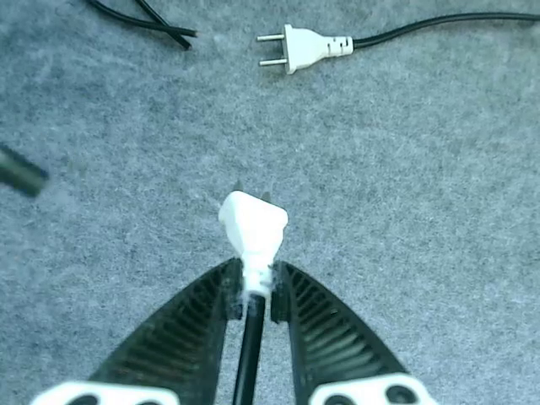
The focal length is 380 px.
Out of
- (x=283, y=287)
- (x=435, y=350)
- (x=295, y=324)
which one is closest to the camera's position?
(x=295, y=324)

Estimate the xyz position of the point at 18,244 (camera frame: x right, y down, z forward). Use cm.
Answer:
(-14.3, 2.3, 21.0)

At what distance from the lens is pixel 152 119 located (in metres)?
0.207

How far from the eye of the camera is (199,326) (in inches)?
3.83

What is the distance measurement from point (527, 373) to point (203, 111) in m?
0.273

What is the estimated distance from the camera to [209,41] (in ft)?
0.667

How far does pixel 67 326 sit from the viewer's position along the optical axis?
22.1 cm

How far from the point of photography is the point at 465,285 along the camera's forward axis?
9.54 inches

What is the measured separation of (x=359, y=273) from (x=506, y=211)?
0.327ft

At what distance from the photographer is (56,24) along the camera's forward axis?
0.639 ft

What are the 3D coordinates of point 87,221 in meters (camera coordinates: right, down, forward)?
(-0.106, 0.010, 0.212)

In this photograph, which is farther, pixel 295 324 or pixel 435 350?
pixel 435 350

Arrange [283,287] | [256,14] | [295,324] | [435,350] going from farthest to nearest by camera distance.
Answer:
[435,350], [256,14], [283,287], [295,324]

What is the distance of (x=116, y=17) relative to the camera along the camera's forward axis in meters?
0.194

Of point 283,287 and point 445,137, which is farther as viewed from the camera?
point 445,137

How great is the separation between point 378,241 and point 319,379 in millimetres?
159

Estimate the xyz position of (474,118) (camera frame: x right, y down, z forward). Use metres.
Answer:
(0.115, -0.050, 0.225)

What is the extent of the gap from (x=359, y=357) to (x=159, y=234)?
0.156 m

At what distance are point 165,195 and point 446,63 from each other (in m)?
0.176

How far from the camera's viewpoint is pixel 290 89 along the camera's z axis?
0.211 metres

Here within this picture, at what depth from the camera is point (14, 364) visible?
8.73 inches

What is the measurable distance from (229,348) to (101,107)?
157 mm

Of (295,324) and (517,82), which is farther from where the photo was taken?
(517,82)
